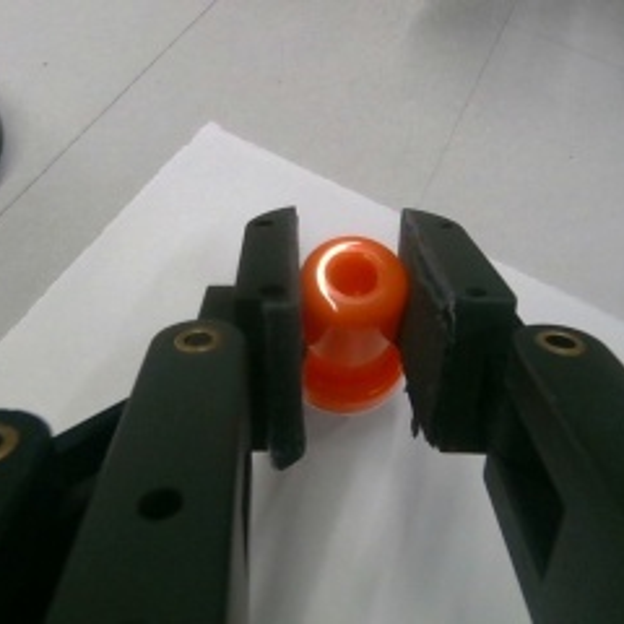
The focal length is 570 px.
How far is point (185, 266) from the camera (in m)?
0.137
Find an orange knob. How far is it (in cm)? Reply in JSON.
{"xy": [352, 271], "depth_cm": 9.4}
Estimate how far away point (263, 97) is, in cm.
17.0
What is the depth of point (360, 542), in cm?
11.1
